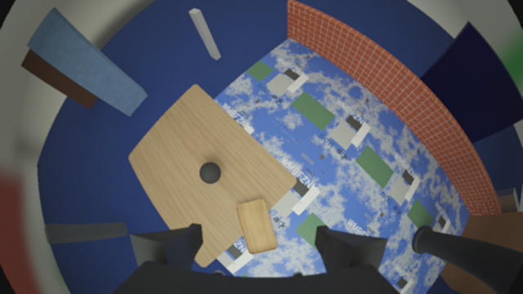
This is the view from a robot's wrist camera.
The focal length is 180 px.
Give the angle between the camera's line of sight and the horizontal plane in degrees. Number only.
74

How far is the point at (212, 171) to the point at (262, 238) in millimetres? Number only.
210

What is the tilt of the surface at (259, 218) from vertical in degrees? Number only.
90

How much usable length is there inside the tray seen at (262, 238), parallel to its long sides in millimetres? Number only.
132

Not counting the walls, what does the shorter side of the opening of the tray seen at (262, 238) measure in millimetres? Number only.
73

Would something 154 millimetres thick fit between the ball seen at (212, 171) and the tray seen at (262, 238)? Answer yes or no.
no

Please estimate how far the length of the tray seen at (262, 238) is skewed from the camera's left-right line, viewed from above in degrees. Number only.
74

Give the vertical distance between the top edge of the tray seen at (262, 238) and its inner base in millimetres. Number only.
9

